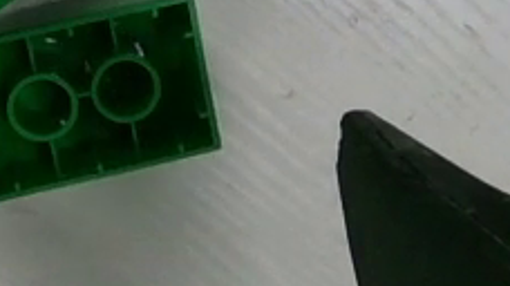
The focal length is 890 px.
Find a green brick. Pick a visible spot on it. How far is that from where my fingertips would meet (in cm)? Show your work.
Where the fingertips would meet: at (105, 134), depth ≈ 14.9 cm
Green brick: at (79, 90), depth ≈ 17.0 cm
Ahead = object depth - fingertip depth = 17.0 - 14.9 = 2.1 cm
Right of the fingertips ≈ -0.6 cm
Down from the fingertips ≈ -0.6 cm
Straight-line distance = √(ahead² + right² + down²) = √(2.1² + (-0.6)² + (-0.6)²) = 2.3 cm
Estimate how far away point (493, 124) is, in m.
0.204
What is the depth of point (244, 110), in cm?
19.5
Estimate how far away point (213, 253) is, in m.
0.200
